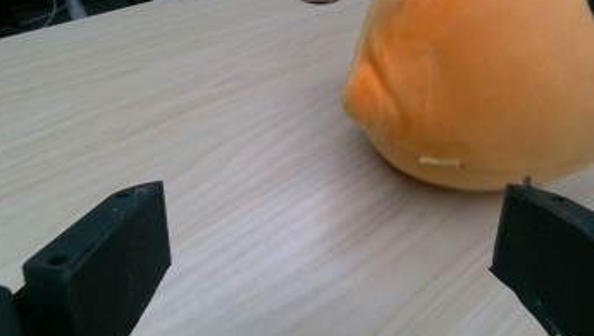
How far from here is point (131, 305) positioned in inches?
3.03

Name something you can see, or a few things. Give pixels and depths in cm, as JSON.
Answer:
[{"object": "plush", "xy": [501, 78], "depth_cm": 15.5}]

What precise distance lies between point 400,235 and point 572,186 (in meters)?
0.12

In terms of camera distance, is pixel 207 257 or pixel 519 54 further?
pixel 207 257

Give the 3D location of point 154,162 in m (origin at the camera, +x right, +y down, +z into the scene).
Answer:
(-0.088, -0.003, 0.230)

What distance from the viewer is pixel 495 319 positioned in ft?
0.54

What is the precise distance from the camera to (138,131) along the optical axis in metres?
0.25

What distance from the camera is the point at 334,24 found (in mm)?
356

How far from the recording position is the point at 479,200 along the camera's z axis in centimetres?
21.3

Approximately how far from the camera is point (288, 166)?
229 mm

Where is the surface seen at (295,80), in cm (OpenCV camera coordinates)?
(-0.1, -6.8, 29.3)

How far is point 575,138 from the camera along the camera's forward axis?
6.41 inches

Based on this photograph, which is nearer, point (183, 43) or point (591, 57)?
point (591, 57)

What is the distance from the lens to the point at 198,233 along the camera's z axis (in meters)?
0.20

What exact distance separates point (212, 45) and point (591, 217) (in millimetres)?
307

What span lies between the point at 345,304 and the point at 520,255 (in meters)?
0.10

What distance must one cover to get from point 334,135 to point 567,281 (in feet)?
0.60

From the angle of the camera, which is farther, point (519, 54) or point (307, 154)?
point (307, 154)
